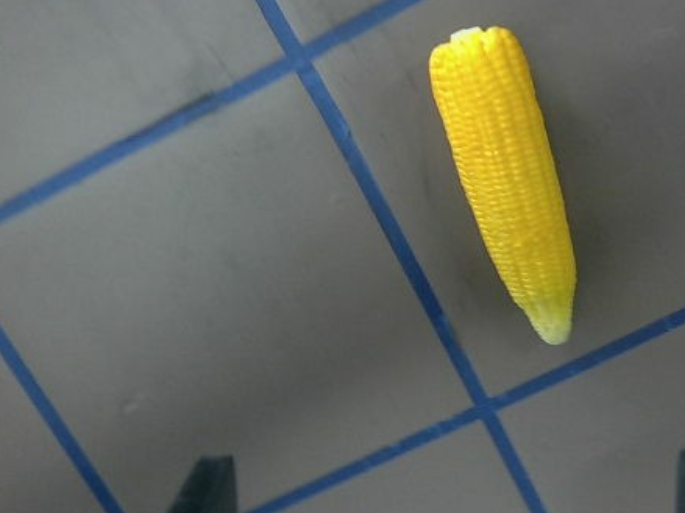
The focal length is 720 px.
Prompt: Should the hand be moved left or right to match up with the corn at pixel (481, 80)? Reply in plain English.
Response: For alignment with the corn at pixel (481, 80), the direction of travel is right.

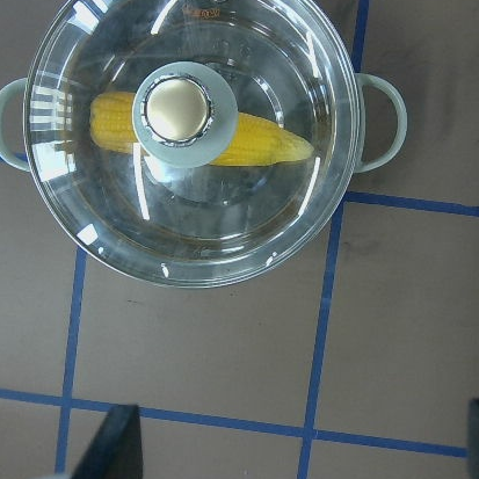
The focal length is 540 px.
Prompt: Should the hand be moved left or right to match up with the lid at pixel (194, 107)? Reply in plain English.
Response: For alignment with the lid at pixel (194, 107), the direction of travel is left.

